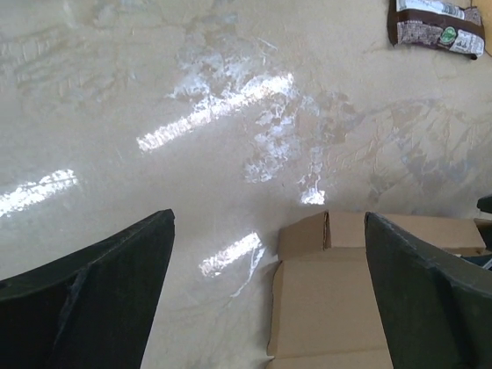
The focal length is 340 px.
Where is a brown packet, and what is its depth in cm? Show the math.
Position in the image: (432, 24)
Opposite edges: (432, 47), (440, 1)
Apparent size = √((440 − 432)² + (47 − 1)²) = 47 px
Real size ≈ 4.5 cm
Depth = focal length × real size ÷ apparent size = 340 × 4.5 ÷ 47 = 32.6 cm
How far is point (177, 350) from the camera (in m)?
0.26
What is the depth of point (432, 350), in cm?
8.1
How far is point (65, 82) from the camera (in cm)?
24.2
